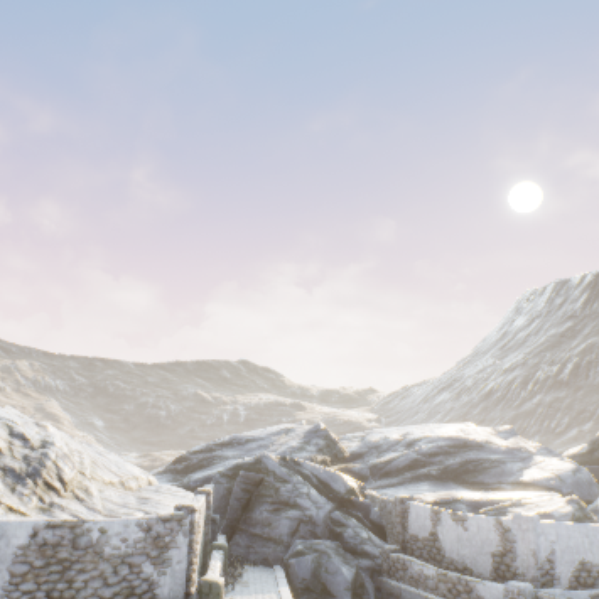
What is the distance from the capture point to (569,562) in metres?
18.9

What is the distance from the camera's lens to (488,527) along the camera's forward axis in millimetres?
19838

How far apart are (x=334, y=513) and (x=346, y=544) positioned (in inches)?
65.3

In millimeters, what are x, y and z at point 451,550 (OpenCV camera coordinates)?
(5743, 9877, 21050)

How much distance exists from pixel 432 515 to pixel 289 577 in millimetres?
6467

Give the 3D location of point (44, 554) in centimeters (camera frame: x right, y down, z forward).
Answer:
(-663, 668, 1320)

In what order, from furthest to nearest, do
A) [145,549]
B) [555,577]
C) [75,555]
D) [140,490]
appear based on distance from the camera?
[140,490] → [555,577] → [145,549] → [75,555]

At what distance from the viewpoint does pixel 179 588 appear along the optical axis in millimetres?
15381

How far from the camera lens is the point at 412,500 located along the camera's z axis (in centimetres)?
2372

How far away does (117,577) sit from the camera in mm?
14273

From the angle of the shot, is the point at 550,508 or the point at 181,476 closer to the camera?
the point at 550,508

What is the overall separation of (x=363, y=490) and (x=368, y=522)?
2445mm

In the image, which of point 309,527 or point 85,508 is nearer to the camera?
point 85,508

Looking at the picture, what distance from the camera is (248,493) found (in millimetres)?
25948

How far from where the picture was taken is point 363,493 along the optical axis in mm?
27596

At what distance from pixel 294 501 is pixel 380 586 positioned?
4939 mm

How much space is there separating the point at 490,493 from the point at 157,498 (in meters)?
17.6

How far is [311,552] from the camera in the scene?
73.7 feet

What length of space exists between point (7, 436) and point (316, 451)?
57.5 ft

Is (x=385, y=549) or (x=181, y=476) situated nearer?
(x=385, y=549)

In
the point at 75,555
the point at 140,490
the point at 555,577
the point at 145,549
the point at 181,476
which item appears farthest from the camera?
the point at 181,476

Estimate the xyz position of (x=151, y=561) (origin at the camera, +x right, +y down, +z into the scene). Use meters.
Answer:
(-4.34, 7.66, 14.99)

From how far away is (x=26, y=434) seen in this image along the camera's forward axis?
2273cm
